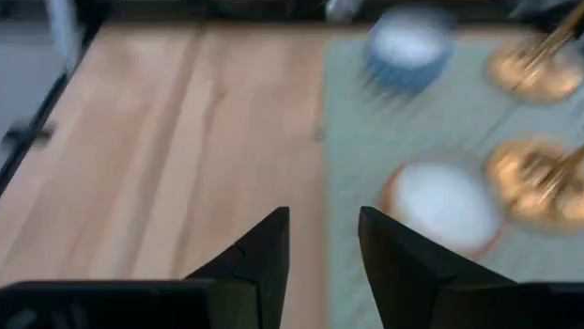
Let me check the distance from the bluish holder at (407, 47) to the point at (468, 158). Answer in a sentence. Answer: The bluish holder at (407, 47) and the point at (468, 158) sit about 9.0 cm from each other.
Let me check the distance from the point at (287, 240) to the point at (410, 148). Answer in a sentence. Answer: The point at (287, 240) and the point at (410, 148) sit about 15.4 cm from each other.
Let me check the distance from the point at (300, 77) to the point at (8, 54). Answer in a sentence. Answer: The point at (300, 77) and the point at (8, 54) sit about 47.1 cm from each other.
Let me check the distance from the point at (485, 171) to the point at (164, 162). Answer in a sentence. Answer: The point at (485, 171) and the point at (164, 162) sit about 33.6 cm from each other.
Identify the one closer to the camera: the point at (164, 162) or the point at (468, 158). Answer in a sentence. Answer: Of the point at (468, 158) and the point at (164, 162), the one nearer the lens is the point at (468, 158).
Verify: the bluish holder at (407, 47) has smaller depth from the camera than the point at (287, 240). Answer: no
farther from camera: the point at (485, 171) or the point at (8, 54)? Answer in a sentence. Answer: Out of the point at (485, 171) and the point at (8, 54), the one further from the camera is the point at (8, 54).
